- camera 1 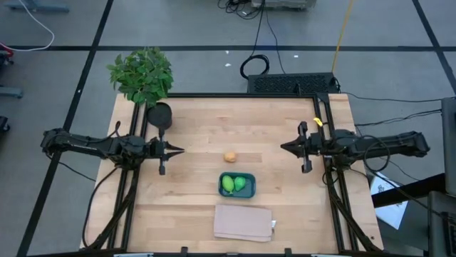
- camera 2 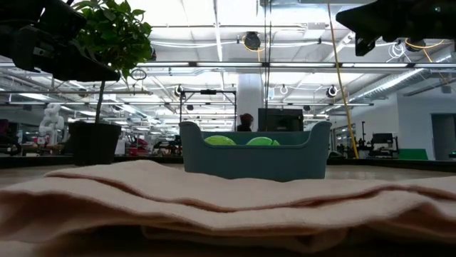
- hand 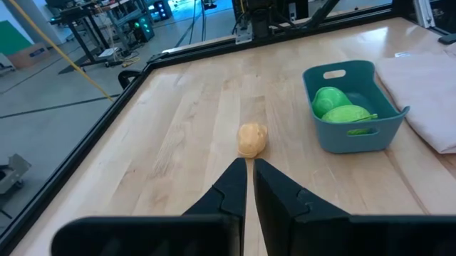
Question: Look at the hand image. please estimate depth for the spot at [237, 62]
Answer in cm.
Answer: Roughly 62.1 centimetres

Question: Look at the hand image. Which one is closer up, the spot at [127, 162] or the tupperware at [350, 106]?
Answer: The tupperware at [350, 106]

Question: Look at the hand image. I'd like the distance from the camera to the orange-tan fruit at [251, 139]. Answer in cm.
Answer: Roughly 31.6 centimetres

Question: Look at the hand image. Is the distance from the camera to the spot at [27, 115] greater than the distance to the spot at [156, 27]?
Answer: No

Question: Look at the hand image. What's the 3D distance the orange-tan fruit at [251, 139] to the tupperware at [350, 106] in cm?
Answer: Roughly 13.6 centimetres

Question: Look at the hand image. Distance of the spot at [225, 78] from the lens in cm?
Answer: Roughly 56.4 centimetres

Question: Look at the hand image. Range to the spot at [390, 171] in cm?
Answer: Roughly 26.2 centimetres

